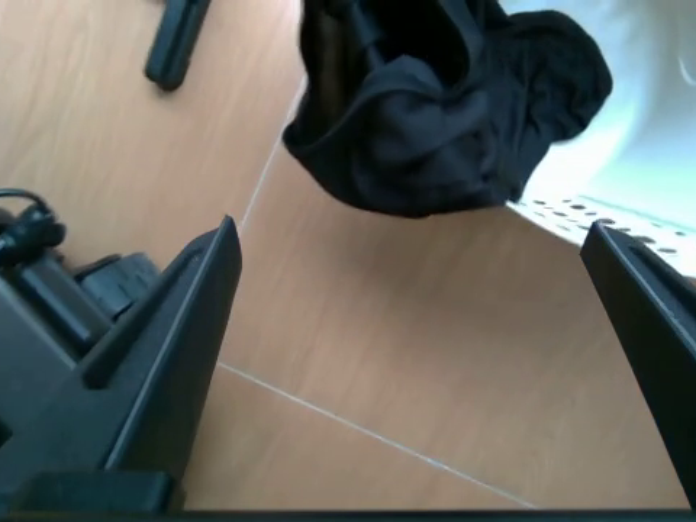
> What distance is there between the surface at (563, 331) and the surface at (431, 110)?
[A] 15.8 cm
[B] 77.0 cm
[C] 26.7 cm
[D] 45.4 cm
D
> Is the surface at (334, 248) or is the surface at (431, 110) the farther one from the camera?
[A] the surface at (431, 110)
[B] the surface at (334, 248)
B
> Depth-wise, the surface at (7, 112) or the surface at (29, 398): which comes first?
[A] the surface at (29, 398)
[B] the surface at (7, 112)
A
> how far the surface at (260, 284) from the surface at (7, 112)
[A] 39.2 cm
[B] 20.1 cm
A
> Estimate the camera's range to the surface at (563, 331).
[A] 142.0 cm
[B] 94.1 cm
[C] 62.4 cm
C
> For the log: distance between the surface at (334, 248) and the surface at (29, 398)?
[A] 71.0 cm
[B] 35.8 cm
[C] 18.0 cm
B
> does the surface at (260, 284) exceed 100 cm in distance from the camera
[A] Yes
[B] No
B
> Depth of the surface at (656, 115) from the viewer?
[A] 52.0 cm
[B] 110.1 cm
A
